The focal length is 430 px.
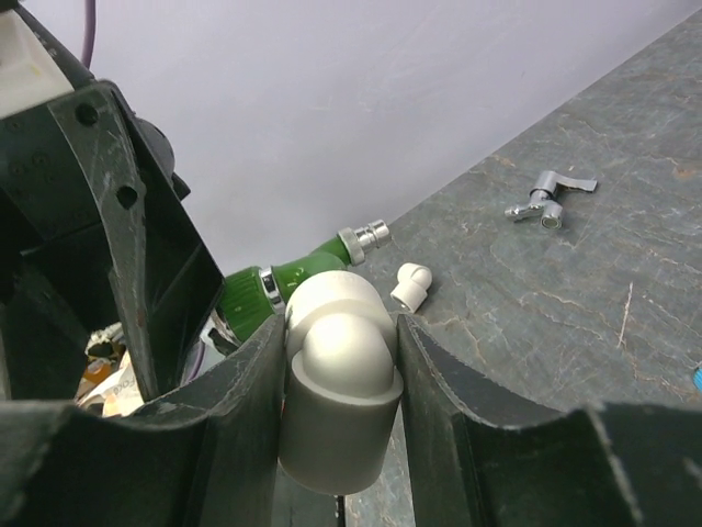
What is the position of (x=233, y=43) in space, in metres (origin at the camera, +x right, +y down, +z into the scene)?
(-0.171, -0.325, 0.628)

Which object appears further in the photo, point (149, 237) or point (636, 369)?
point (636, 369)

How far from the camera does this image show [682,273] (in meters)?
0.35

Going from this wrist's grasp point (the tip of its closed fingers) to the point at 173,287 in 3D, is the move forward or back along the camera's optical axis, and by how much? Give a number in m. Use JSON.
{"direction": "forward", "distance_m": 0.032}

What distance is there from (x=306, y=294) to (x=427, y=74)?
62.5 cm

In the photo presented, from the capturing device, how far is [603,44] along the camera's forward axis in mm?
652

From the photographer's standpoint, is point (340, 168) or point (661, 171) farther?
point (340, 168)

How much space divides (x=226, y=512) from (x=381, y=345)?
0.203 feet

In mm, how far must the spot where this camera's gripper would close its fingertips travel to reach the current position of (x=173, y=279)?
83

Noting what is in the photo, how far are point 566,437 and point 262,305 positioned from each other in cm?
19.8

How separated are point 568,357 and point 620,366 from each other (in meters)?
0.04

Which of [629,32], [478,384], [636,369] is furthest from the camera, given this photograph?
[629,32]

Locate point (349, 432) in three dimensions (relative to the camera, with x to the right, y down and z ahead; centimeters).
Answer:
(0.0, 4.5, 11.5)

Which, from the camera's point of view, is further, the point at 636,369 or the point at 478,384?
the point at 636,369

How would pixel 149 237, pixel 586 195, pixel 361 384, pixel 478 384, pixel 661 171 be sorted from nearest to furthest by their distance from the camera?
pixel 478 384 < pixel 361 384 < pixel 149 237 < pixel 661 171 < pixel 586 195

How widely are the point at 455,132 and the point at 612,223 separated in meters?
0.35

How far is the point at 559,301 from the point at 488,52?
0.43 metres

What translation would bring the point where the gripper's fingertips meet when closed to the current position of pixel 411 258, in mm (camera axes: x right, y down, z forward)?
(93, -29, 472)

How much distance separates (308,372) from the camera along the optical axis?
11.8 cm

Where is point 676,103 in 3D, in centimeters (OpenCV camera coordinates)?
(37.2, -18.3, 48.3)

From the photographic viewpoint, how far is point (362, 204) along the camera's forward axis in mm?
792

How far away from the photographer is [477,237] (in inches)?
21.85

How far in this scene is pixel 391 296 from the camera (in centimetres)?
59.5

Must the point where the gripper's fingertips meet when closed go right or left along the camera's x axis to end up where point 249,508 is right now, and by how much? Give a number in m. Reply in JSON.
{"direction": "left", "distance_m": 0.018}

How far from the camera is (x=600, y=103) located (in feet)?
1.88

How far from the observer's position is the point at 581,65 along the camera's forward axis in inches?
26.32

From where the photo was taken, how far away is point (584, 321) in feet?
1.26
